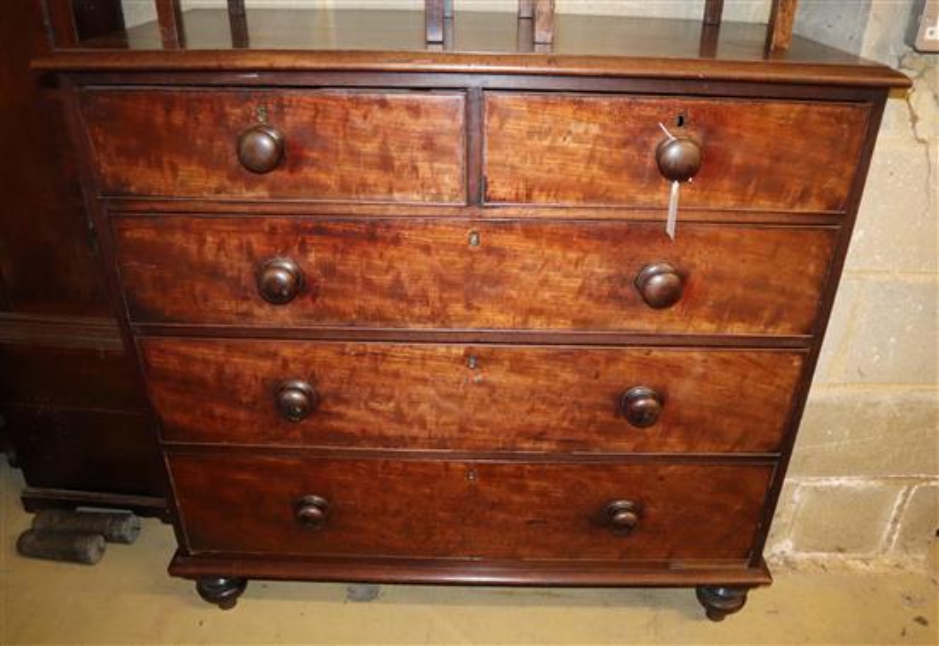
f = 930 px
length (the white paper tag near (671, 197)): 0.16 m
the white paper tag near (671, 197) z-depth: 1.27 m
